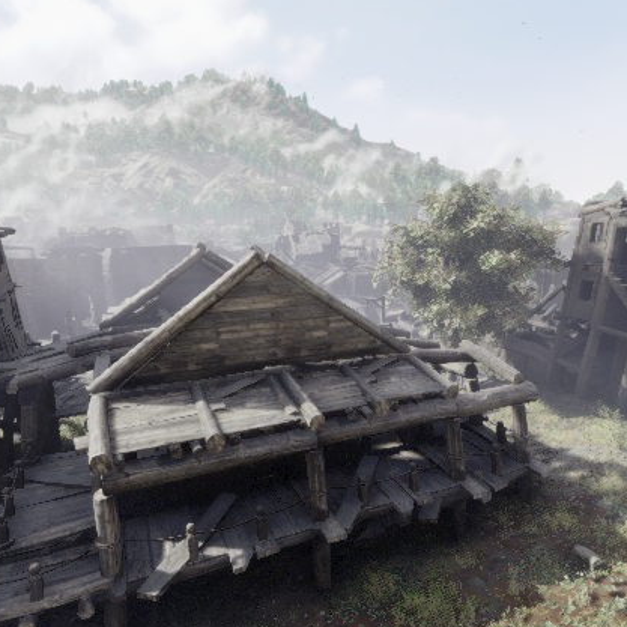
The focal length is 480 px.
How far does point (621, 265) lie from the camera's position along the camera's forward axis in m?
22.8

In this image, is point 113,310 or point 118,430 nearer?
point 118,430

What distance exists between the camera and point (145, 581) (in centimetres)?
955

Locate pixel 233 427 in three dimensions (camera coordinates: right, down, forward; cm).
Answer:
(-175, 257, 1052)

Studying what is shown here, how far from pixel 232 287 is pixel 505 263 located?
49.3ft

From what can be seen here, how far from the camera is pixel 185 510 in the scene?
38.8ft

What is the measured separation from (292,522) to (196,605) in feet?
10.3

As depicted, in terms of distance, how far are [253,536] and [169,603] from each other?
3.01 m

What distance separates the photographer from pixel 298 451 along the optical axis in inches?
421

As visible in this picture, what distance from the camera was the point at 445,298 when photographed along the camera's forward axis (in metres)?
23.6

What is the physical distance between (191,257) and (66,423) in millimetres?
11311

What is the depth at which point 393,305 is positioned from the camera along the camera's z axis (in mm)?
48009

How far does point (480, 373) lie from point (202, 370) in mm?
20639

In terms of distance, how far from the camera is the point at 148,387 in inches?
462

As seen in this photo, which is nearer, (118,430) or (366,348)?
(118,430)

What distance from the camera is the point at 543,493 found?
13.9m

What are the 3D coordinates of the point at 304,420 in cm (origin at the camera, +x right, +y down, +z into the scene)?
(-20, 251, 1090)

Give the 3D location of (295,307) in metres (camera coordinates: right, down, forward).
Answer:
(-0.46, -0.08, 13.00)

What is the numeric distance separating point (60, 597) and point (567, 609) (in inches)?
403

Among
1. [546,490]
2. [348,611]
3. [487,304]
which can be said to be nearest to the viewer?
[348,611]

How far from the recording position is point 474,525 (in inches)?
516

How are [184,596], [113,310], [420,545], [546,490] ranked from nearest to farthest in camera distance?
[184,596] < [420,545] < [546,490] < [113,310]

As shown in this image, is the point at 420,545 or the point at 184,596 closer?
the point at 184,596
